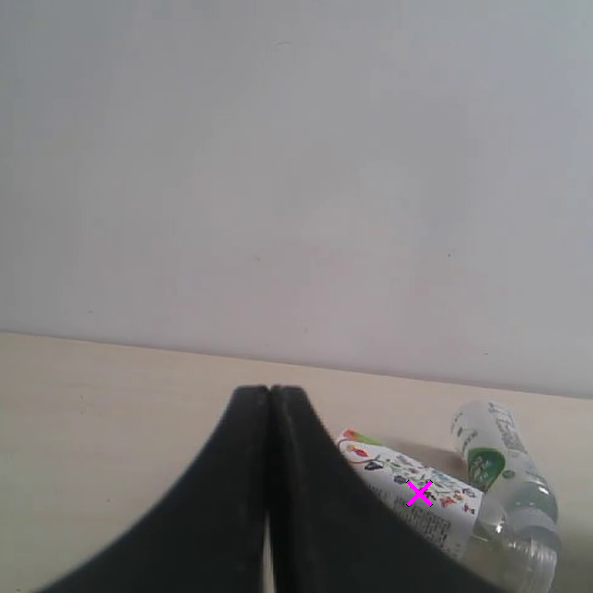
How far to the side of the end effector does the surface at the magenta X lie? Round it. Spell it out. Eleven centimetres to the right.
